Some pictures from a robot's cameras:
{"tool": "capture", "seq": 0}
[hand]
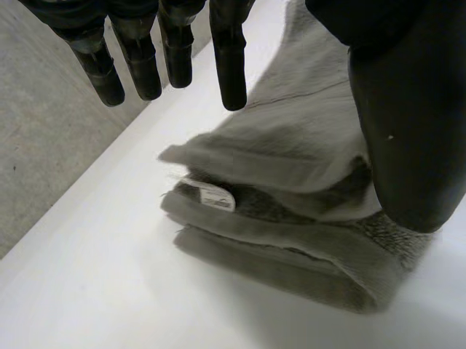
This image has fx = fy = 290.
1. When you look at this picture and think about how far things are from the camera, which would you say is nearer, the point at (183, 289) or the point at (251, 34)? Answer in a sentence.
The point at (183, 289) is closer to the camera.
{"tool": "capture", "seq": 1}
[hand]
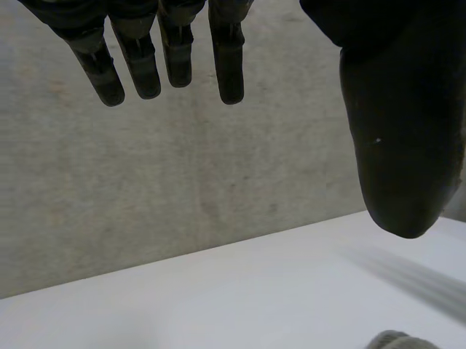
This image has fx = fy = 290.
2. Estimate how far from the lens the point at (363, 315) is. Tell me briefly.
About 16.8 inches from the camera.
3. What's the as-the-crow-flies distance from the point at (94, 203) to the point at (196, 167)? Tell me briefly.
approx 9.5 inches
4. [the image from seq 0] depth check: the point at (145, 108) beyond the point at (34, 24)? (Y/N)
Y.
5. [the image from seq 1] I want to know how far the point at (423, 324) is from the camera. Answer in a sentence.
The depth is 15.8 inches.
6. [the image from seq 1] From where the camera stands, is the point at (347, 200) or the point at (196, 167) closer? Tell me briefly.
Going with the point at (196, 167).
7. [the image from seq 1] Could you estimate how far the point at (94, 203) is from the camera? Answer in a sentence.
Its depth is about 24.5 inches.
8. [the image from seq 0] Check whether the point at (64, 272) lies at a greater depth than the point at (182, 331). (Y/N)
Y.
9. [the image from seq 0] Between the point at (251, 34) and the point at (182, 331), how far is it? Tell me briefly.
Somewhere around 21.8 inches.
